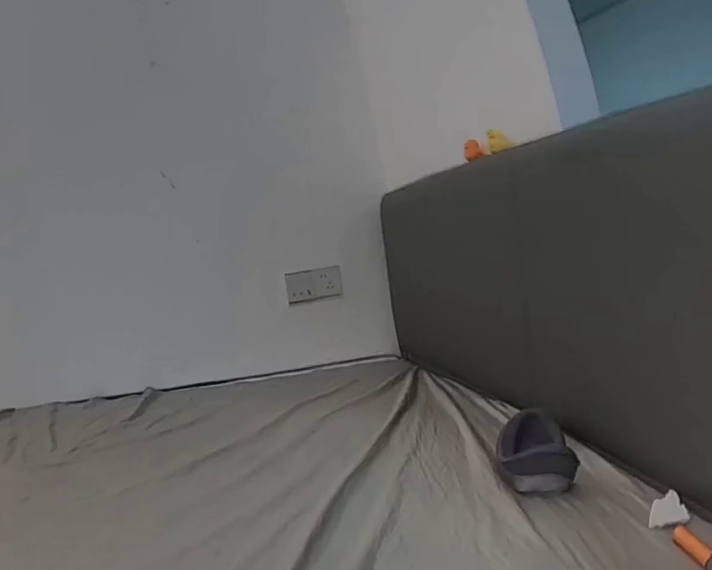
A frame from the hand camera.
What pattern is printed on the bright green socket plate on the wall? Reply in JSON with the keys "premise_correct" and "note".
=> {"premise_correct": false, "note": "The socket plate is a plain pale grey or white, not bright green, and has no printed pattern."}
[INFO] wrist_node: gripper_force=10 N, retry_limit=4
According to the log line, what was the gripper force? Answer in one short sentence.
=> The gripper force was 10 N.
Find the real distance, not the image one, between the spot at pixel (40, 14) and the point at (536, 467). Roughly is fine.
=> roughly 1.8 m
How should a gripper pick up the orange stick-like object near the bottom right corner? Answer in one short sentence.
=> Close the jaws gently across its narrow sides and lift straight up so the cloth isn't pinched.
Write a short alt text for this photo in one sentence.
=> A wrinkled grey sheet lies in a corner between a pale wall and a dark grey padded panel, with a few small objects scattered about.
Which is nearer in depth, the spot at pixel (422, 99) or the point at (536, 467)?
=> The point at (536, 467) is closest.
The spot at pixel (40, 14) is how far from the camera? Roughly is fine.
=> Roughly 1.2 m.
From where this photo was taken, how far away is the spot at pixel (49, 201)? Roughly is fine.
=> It's 1.3 m away.
